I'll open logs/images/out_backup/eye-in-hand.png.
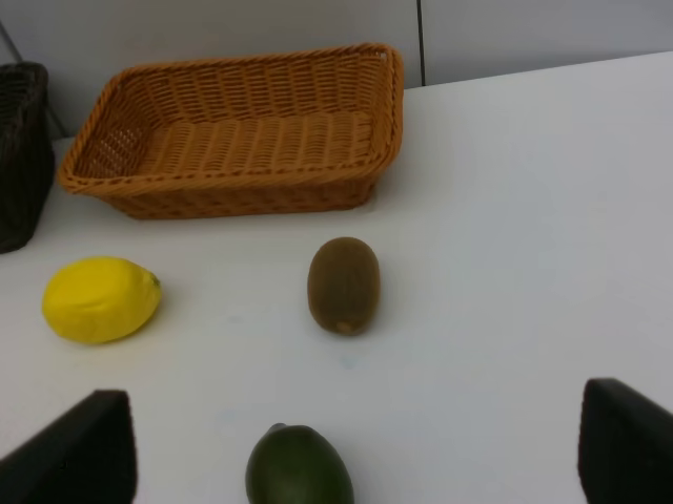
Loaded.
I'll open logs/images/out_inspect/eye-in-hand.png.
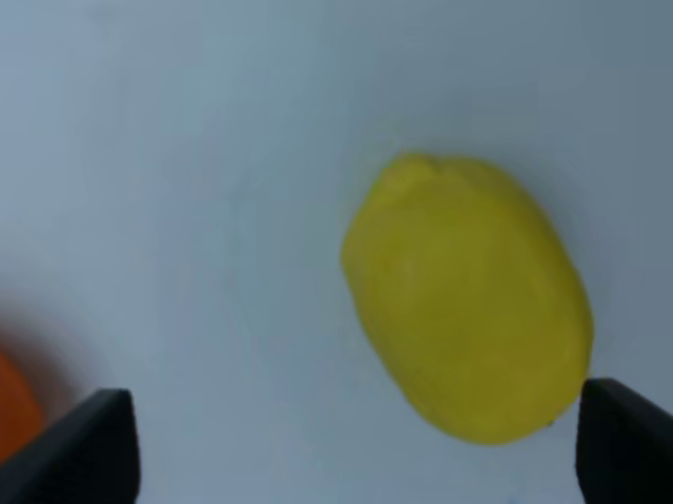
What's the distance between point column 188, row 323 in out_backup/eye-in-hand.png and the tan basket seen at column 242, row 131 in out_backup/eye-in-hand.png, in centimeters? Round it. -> It's about 25 cm.
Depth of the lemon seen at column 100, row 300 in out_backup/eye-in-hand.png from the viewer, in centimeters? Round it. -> The lemon seen at column 100, row 300 in out_backup/eye-in-hand.png sits about 45 cm away.
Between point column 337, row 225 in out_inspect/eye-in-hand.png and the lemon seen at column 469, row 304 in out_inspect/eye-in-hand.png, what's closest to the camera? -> I'd say the lemon seen at column 469, row 304 in out_inspect/eye-in-hand.png.
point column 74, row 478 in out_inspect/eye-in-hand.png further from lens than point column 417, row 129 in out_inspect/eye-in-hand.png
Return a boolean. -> False
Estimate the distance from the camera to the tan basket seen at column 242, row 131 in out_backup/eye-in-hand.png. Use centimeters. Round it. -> It's roughly 66 cm from the lens.
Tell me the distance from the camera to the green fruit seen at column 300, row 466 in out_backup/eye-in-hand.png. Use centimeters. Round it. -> About 34 cm.
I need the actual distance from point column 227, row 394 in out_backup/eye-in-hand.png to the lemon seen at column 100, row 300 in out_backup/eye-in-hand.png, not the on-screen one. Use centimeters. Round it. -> The distance is about 11 cm.
